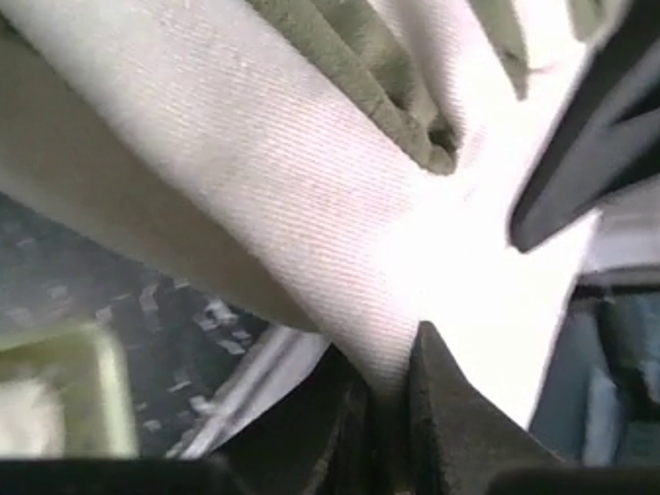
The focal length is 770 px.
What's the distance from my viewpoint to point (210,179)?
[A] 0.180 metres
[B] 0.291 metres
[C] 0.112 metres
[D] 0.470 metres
[C]
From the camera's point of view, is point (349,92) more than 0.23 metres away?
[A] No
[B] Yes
[A]
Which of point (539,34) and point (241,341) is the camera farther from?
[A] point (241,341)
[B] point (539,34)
[A]
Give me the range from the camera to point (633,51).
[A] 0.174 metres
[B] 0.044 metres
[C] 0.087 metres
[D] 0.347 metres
[A]
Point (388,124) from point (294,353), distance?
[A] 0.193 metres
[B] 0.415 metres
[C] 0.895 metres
[B]
